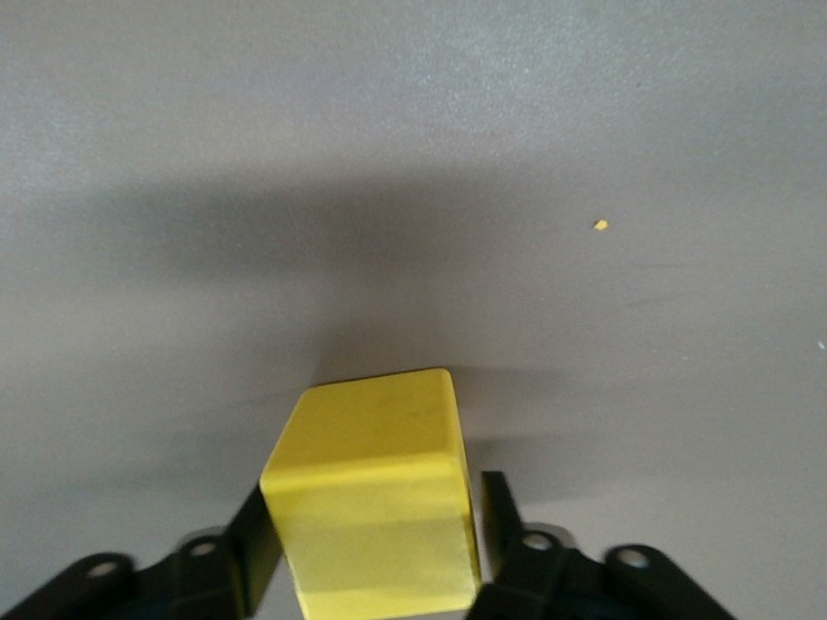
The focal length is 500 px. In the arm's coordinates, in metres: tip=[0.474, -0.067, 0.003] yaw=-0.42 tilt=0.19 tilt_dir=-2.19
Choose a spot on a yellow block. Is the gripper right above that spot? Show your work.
Yellow block: pixel (363, 483)
Where the gripper would land: (383, 493)
Gap right in the image ≈ 0.000 m
Gap up in the image ≈ 0.032 m
Image right, in the arm's axes = (cos(yaw), sin(yaw)) = (cos(-0.42), sin(-0.42)) = (0.913, -0.408)
Image up, in the arm's axes = (-sin(yaw), cos(yaw)) = (0.408, 0.913)
Move = gap right × image right + gap up × image up = 0.000 × (0.913, -0.408) + 0.032 × (0.408, 0.913) = (0.013, 0.029) m
Target = tip + move = (0.474, -0.067) + (0.013, 0.029) = (0.487, -0.038) m
Length of the move = √(0.013² + 0.029²) = 0.032 m
Lined up (within 0.02 m)? 0.032 ≥ 0.02, so no
